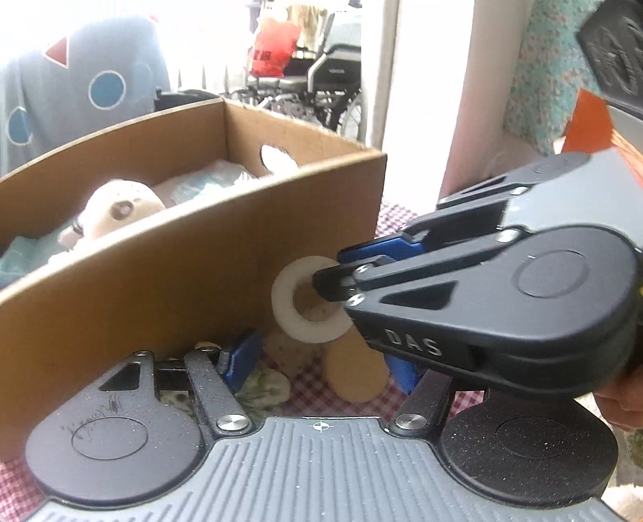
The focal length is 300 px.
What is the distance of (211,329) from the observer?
18.1 cm

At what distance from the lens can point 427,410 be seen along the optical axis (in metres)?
0.067

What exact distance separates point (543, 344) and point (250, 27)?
6.458 ft

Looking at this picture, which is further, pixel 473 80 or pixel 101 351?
pixel 473 80

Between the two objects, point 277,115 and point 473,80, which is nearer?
point 277,115

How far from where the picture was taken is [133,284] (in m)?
0.127

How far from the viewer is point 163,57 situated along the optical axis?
1.130 metres

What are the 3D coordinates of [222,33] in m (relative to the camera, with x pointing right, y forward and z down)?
(-0.572, 1.280, -1.323)

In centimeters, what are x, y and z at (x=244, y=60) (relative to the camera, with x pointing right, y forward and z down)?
(-47.3, 146.8, -122.8)

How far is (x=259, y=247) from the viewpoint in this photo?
17.3 centimetres

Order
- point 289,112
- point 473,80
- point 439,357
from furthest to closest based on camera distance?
point 289,112 → point 473,80 → point 439,357

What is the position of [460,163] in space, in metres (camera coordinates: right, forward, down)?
(0.476, 0.930, -0.351)

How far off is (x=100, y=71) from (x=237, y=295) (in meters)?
1.622

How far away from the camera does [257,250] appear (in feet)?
0.568

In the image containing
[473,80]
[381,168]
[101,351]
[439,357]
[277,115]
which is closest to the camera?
[439,357]

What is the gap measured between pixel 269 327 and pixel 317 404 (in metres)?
0.068

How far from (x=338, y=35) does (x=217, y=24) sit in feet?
2.288

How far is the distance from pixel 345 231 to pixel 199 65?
1716 millimetres

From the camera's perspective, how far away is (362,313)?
101 mm

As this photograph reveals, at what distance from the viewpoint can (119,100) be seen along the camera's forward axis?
1.111 m

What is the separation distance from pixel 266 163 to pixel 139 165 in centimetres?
16.7

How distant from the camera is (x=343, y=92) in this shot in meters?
1.127
